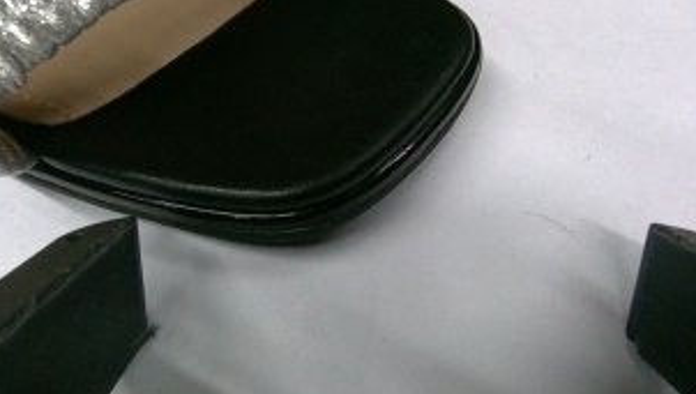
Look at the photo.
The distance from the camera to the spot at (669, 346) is 7.8 cm.
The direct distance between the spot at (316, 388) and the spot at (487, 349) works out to 3.4 cm.
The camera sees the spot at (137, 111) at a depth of 10.3 cm.
